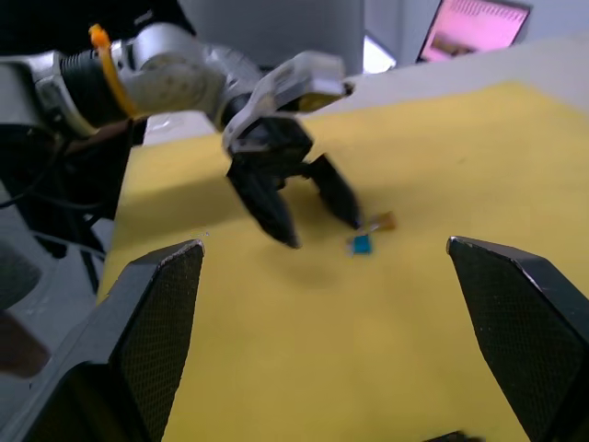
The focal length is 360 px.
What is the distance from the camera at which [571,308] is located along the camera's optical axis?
0.205 ft

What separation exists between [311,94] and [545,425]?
22.8cm

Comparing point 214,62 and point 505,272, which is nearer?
point 505,272

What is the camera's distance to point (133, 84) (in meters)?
0.29

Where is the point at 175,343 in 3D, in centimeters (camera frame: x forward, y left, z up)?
(7.9, 2.6, -2.8)

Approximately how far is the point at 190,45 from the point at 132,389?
0.30 m

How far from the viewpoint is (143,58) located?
280mm

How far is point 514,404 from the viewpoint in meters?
0.07

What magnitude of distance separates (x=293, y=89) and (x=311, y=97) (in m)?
0.01

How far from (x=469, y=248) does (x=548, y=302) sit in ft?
0.10

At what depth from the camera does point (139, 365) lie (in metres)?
0.06

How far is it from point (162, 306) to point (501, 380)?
7.6 centimetres

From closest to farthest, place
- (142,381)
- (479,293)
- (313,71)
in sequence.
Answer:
(142,381)
(479,293)
(313,71)

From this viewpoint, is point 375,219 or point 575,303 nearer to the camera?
point 575,303

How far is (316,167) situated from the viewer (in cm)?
33.2

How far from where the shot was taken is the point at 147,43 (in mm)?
282

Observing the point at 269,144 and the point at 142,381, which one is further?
the point at 269,144

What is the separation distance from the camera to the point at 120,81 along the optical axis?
0.28 metres

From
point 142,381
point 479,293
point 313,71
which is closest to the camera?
point 142,381

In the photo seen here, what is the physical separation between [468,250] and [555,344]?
3.5 centimetres

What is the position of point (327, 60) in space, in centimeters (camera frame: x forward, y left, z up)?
(26.0, -2.3, 11.5)

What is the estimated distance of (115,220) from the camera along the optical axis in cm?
37.3

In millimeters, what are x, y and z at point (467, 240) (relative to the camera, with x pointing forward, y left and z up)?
(96, -46, -6)
